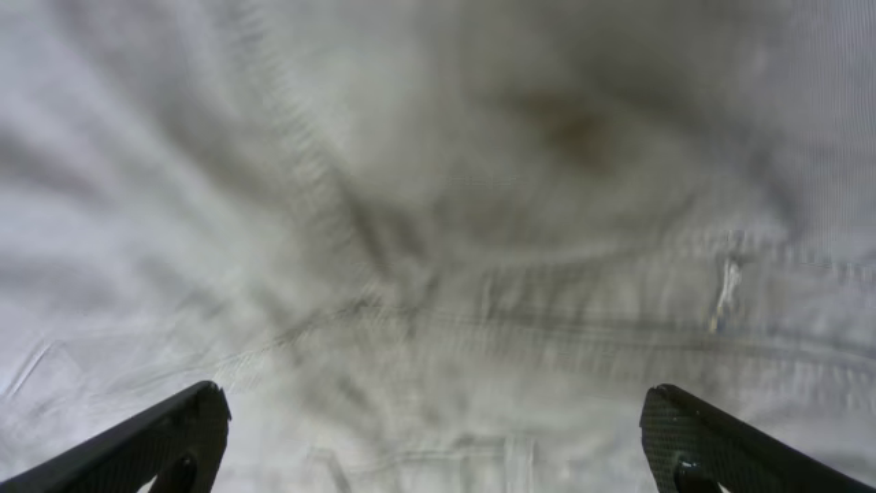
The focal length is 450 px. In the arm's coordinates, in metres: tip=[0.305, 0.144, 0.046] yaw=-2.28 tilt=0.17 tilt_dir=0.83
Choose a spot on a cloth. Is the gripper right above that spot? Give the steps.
Cloth: at (452, 217)
Going straight down, the gripper lands at: (463, 282)
Gap right in the image ≈ -0.004 m
Gap up in the image ≈ 0.023 m
Image right, in the arm's axes = (cos(yaw), sin(yaw)) = (cos(-2.28), sin(-2.28)) = (-0.651, -0.759)
Image up, in the arm's axes = (-sin(yaw), cos(yaw)) = (0.759, -0.651)
Move = gap right × image right + gap up × image up = -0.004 × (-0.651, -0.759) + 0.023 × (0.759, -0.651) = (0.020, -0.012) m
Goal = tip + move = (0.305, 0.144) + (0.020, -0.012) = (0.325, 0.132) m
Distance to move = √(0.020² + (-0.012)²) = 0.023 m
Lined up (within 0.02 m)? 0.023 ≥ 0.02, so no
